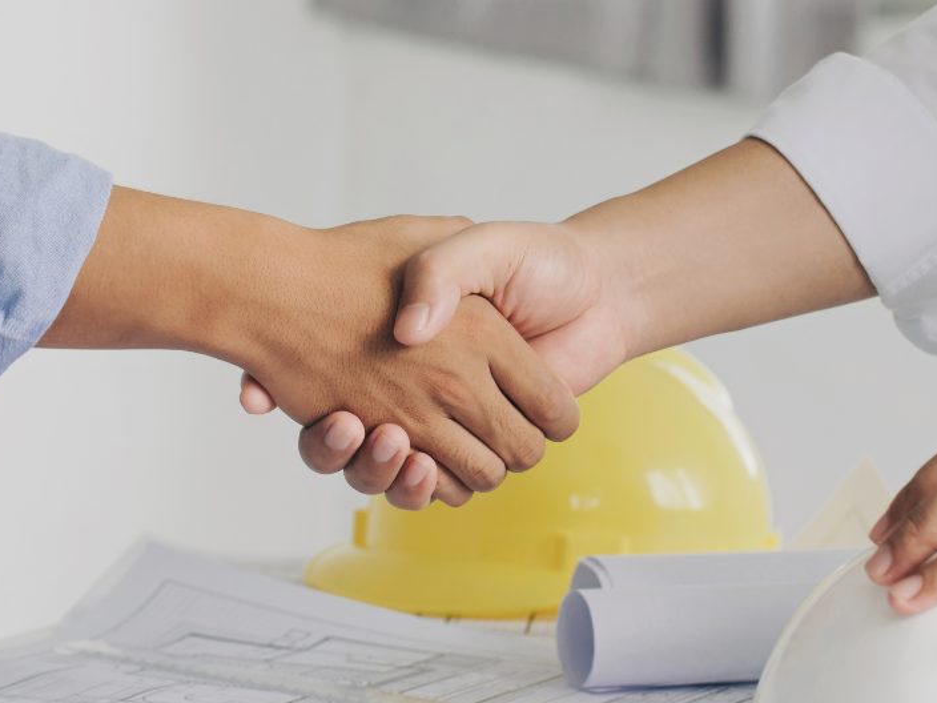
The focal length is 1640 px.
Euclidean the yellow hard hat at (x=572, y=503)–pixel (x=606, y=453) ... 36mm
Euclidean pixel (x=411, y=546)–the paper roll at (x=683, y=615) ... 257mm
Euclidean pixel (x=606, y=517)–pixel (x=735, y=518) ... 85mm
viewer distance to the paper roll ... 776mm
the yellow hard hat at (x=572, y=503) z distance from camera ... 966mm
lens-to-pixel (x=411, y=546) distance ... 998mm
